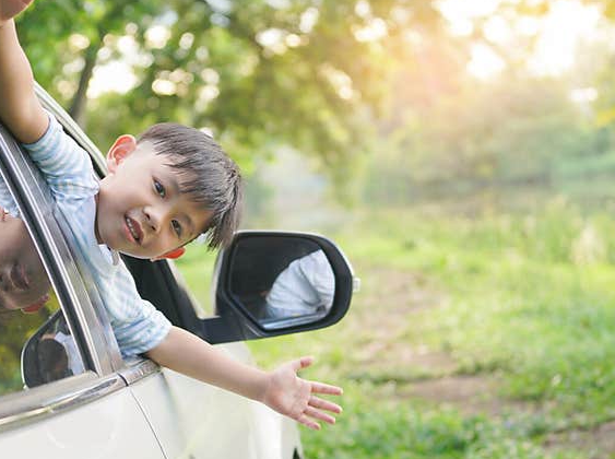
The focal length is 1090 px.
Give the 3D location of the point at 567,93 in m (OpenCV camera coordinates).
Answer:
(13.93, -7.29, 59.31)

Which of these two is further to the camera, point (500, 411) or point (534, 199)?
point (534, 199)

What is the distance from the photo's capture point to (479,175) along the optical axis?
58.6m

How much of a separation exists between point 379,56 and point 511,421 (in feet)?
62.5

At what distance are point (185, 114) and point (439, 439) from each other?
19.0 m

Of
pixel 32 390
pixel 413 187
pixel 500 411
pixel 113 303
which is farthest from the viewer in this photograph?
pixel 413 187

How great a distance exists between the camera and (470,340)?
11638mm

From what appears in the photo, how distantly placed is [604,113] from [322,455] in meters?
15.4

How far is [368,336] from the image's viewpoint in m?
13.6

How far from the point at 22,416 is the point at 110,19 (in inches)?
653

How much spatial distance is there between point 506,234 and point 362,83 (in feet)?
17.2

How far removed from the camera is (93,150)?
2.46 m

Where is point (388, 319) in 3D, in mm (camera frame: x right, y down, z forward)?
(1138, 1272, 15418)

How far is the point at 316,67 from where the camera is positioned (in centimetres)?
2542

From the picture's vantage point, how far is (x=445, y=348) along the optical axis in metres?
11.9

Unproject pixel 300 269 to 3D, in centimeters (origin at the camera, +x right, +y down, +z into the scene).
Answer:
(-2, 10, 270)

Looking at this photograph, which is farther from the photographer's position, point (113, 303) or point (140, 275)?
point (140, 275)

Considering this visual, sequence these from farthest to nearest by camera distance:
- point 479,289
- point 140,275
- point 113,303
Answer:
point 479,289 > point 140,275 > point 113,303

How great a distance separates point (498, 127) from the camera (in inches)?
2313

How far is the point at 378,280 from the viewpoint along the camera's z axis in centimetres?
2131

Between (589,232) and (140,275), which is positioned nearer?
(140,275)

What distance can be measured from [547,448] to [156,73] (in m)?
18.1

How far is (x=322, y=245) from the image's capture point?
262cm
